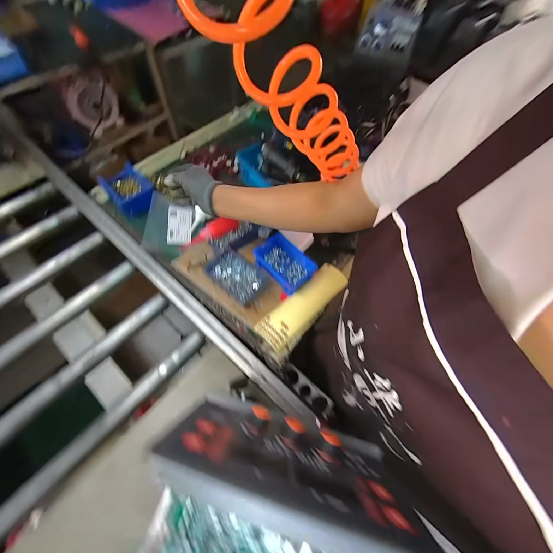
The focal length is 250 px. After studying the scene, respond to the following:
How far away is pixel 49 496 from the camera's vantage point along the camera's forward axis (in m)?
0.492

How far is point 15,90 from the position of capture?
1101 millimetres

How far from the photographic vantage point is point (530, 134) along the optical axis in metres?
0.154

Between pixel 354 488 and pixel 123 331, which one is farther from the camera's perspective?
pixel 123 331

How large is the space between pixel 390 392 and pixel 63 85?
1766mm

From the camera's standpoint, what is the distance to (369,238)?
0.846ft

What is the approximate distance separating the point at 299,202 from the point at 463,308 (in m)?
0.293

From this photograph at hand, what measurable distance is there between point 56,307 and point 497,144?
3.769 feet

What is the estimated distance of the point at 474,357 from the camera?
0.511 ft

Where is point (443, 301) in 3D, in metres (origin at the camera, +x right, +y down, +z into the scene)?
(0.119, 0.018, 0.178)

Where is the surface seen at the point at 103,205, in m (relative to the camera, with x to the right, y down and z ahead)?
(-0.516, -0.212, 0.750)

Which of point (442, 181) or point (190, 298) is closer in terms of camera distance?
point (442, 181)

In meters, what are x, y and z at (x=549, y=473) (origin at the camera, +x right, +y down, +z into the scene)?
(0.154, 0.111, 0.141)

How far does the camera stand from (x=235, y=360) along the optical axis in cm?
57.9

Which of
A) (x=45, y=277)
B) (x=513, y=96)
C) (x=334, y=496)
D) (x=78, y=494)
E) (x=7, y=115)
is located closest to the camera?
(x=513, y=96)

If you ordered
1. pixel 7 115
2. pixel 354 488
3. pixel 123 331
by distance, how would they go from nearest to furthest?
pixel 354 488, pixel 123 331, pixel 7 115

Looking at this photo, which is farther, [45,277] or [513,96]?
[45,277]

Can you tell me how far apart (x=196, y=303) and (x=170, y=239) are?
19.0 centimetres

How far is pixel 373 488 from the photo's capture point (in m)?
0.233

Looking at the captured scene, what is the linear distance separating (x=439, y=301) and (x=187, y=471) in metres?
0.220

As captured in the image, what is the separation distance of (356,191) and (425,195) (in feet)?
0.461

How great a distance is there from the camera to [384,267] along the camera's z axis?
0.759 ft

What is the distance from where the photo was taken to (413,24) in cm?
87.8
